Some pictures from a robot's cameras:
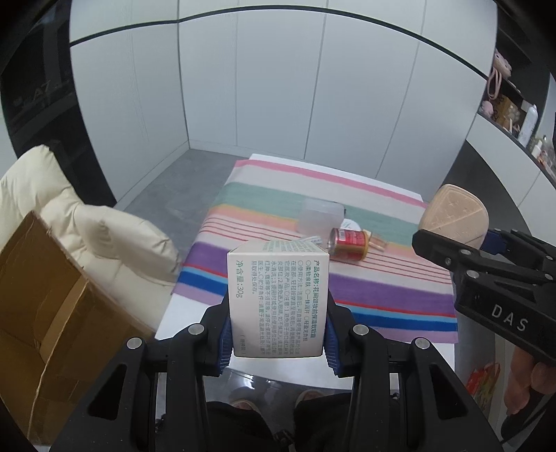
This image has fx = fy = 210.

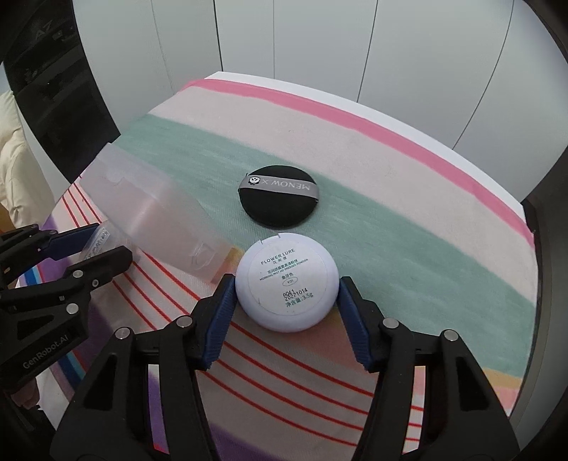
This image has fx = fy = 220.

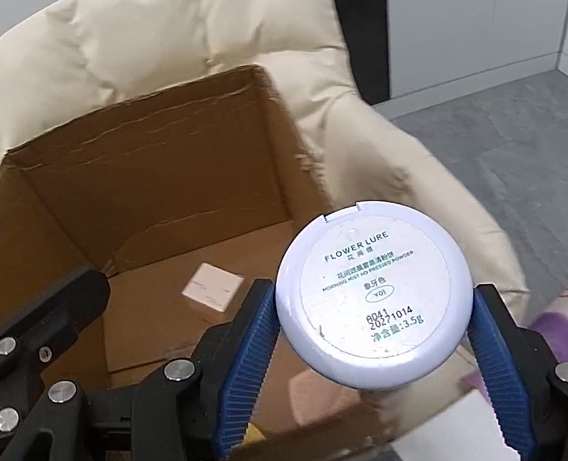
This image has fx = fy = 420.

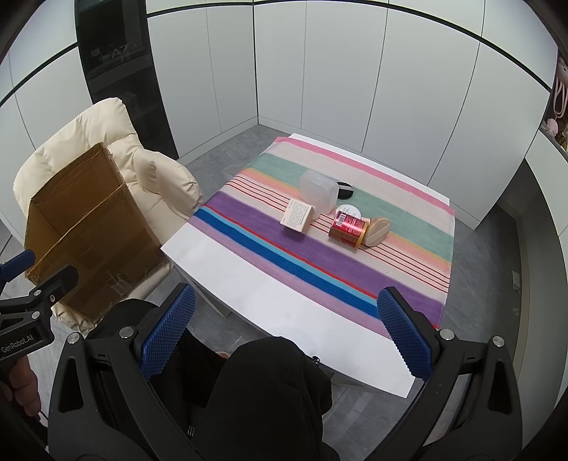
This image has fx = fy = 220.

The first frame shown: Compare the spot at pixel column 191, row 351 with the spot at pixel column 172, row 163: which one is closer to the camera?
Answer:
spot at pixel column 191, row 351
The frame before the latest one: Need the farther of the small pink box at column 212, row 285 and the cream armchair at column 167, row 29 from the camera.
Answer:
cream armchair
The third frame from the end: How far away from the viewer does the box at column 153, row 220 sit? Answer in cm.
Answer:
6.6
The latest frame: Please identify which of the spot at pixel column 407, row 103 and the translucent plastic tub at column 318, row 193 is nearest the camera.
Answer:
translucent plastic tub at column 318, row 193
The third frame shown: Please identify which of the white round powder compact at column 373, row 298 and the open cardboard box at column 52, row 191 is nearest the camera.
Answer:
white round powder compact
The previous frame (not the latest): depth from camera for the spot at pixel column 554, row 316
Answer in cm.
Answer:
32.6
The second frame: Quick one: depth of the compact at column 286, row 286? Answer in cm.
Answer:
10.9
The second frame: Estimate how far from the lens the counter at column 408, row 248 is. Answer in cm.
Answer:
14.1
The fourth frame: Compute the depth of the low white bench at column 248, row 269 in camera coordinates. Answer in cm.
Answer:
38.7
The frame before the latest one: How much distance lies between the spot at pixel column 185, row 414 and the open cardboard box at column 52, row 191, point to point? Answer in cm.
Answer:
39.9
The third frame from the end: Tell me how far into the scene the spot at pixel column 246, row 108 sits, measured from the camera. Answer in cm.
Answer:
22.8
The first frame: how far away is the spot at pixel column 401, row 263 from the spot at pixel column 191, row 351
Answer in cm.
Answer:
44.2
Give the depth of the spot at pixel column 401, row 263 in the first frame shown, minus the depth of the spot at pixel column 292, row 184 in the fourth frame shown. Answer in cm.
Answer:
-13.5
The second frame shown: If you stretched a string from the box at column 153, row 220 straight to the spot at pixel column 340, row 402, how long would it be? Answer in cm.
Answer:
13.3
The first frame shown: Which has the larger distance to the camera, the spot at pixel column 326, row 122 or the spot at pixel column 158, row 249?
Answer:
spot at pixel column 326, row 122
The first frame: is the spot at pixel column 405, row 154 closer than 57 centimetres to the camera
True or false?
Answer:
false
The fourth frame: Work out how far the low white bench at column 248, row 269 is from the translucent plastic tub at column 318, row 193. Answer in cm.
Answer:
20.2
